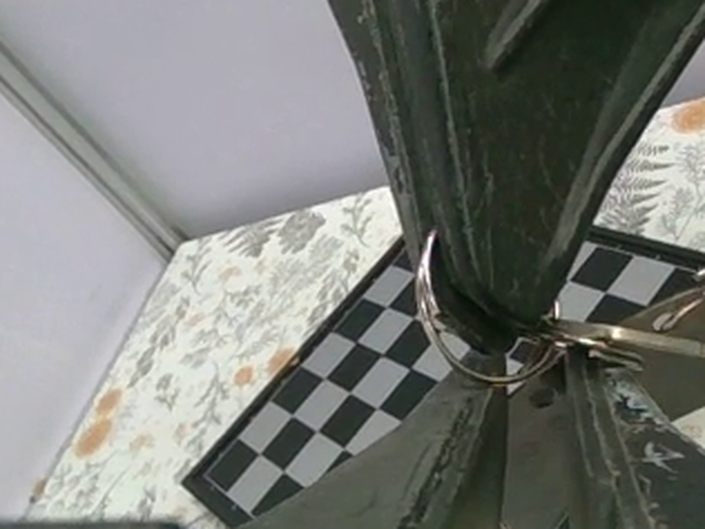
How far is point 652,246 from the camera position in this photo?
0.64m

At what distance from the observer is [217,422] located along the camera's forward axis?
32.32 inches

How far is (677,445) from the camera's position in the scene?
96 millimetres

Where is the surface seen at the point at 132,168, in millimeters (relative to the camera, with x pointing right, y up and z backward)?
(-220, 100, -1055)

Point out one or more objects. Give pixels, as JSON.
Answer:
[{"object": "plain silver key", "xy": [697, 353]}]

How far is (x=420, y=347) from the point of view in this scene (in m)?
0.70

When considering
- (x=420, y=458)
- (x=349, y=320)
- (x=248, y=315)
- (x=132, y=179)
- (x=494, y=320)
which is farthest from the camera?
(x=132, y=179)

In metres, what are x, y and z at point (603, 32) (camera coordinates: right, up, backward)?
(0.039, 0.036, -0.144)

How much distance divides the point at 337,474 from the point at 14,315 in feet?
3.00

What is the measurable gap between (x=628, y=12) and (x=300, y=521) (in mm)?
104

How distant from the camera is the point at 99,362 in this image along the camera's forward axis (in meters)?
1.02

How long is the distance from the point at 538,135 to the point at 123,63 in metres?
0.87

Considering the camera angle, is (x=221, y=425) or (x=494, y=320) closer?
(x=494, y=320)

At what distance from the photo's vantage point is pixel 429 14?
12.6 centimetres

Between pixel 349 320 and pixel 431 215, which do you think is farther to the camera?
pixel 349 320

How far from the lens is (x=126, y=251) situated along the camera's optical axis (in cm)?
107.3

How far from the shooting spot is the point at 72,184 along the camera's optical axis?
3.395ft

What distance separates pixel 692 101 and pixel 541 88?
0.68 m
